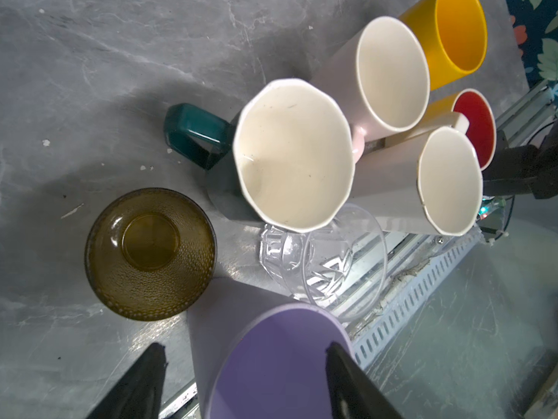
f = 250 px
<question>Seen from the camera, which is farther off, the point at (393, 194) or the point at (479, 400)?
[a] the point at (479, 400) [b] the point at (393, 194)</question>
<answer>a</answer>
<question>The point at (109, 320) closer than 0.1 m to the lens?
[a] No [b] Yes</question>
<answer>a</answer>
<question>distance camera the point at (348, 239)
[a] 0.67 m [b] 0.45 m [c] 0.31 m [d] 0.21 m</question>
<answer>c</answer>
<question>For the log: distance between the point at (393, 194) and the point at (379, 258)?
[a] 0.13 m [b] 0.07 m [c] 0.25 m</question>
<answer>a</answer>
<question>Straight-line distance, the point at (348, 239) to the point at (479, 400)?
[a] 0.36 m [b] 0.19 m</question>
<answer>a</answer>
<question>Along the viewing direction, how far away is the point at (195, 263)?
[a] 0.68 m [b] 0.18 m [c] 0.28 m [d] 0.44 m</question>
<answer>b</answer>
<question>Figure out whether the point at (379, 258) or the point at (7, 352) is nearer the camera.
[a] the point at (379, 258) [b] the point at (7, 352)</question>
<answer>b</answer>
